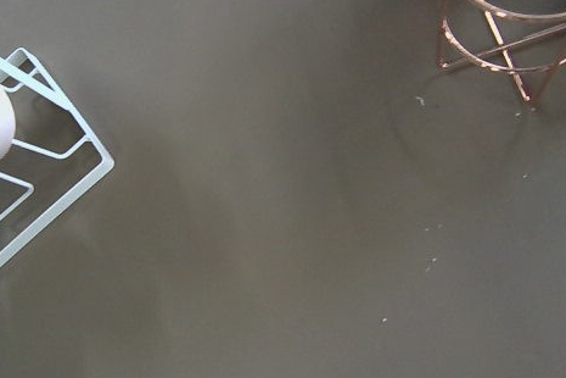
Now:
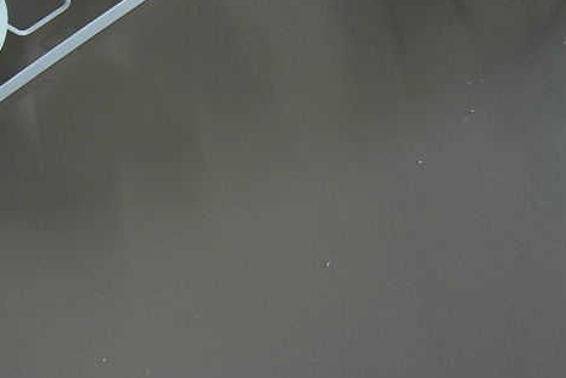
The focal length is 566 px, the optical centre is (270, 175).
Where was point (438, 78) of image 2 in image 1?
[393, 228]
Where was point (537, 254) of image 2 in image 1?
out of view
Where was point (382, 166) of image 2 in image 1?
[344, 328]
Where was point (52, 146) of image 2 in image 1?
[24, 329]
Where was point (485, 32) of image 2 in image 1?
[437, 174]
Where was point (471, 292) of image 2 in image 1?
out of view
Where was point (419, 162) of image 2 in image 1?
[382, 321]
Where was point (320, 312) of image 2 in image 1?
out of view
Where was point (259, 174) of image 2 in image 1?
[219, 346]
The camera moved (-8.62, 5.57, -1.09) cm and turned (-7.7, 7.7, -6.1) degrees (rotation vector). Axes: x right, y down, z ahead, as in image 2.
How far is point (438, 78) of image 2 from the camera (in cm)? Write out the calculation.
Same point in image 1: (393, 228)
Lens distortion: small
Without the rotation = (393, 228) rotated by (7.7, -7.7, 6.1) degrees = (313, 160)
Parallax in x = 313 − 438 = -125 px
Pixels from centre = 313 − 270 = 43 px
Depth = (focal length × move right − pixels from centre × move ahead) / parallax = (566 × (-8.62) − 43 × (-1.09)) / (-125) = (-4878.92 − (-46.87)) / (-125) = -4832.05 / (-125) = 38.7 cm
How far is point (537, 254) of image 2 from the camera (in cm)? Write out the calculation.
Same point in image 1: out of view, so can't triangulate
Depth ≈ 36.7 cm
